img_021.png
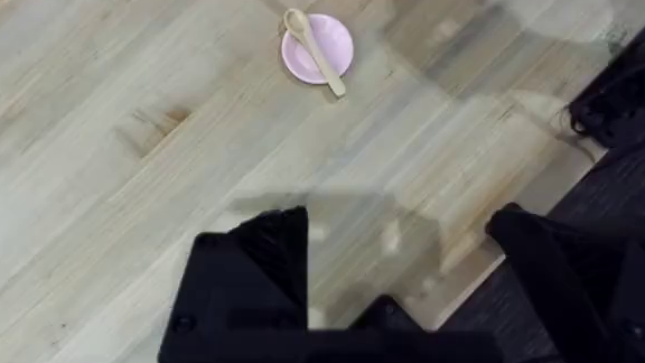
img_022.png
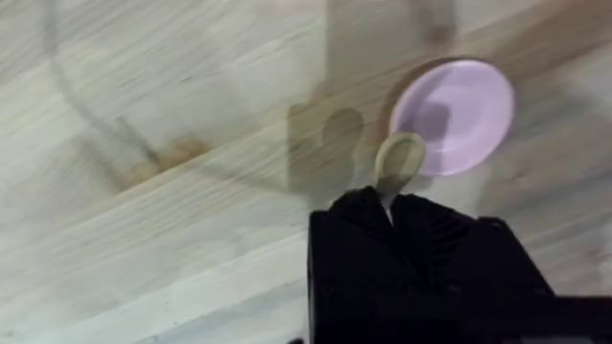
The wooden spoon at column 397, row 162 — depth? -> 7.6 inches.
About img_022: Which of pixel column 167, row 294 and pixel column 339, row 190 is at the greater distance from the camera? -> Pixel column 167, row 294.
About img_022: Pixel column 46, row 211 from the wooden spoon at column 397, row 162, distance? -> 9.6 inches.
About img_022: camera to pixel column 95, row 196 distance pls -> 9.7 inches.
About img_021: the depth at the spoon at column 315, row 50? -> 17.9 inches.
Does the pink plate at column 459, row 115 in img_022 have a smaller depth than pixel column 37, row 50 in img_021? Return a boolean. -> True
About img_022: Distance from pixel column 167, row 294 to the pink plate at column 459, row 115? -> 10.6 inches.
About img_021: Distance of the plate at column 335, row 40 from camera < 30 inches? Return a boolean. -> True
